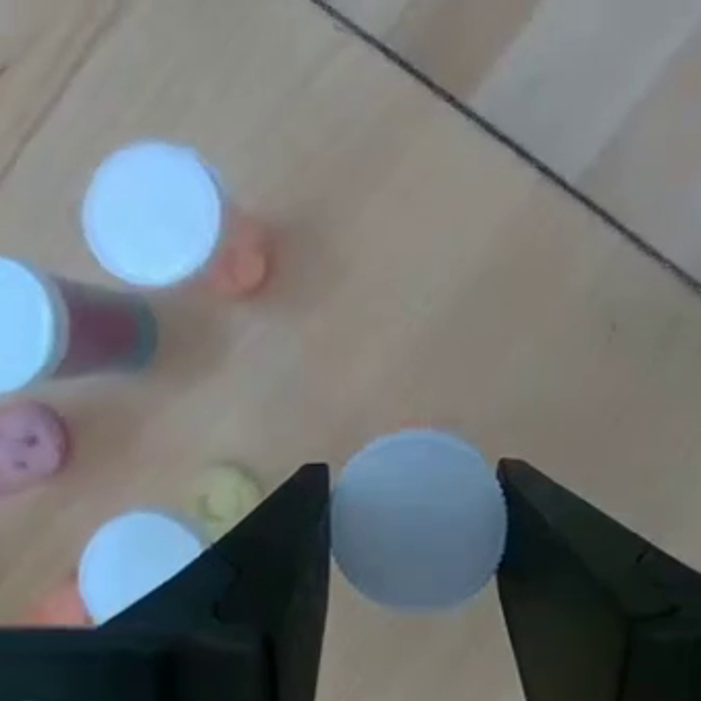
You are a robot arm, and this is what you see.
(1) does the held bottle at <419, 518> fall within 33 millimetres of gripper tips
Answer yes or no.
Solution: yes
